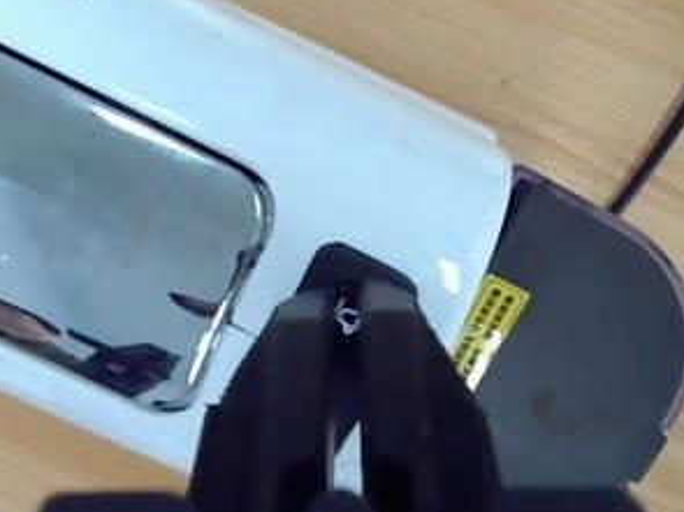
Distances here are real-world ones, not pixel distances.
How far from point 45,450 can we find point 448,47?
0.293 m

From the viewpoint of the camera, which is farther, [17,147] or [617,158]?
[617,158]

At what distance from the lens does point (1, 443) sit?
1.208 feet

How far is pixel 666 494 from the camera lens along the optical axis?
1.152ft

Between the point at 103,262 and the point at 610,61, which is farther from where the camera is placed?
the point at 610,61

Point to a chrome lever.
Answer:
(348, 313)

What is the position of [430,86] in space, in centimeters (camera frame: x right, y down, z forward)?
(4.1, -7.8, 33.2)

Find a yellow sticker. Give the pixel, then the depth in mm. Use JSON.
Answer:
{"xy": [490, 325], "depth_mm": 174}

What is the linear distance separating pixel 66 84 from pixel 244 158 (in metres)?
0.033

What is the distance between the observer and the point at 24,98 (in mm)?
123

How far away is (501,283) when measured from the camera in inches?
6.80

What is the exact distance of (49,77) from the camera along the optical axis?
12.5 centimetres

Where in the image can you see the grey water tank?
(590, 344)

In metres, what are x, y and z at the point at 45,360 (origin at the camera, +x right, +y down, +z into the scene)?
(-0.057, 0.020, 0.131)

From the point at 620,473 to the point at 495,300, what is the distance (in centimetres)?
6.0

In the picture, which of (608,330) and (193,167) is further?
(608,330)

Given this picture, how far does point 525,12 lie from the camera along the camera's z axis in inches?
12.80

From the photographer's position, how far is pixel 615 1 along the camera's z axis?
0.322 metres

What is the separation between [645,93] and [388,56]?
0.120 m

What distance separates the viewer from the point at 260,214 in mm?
123
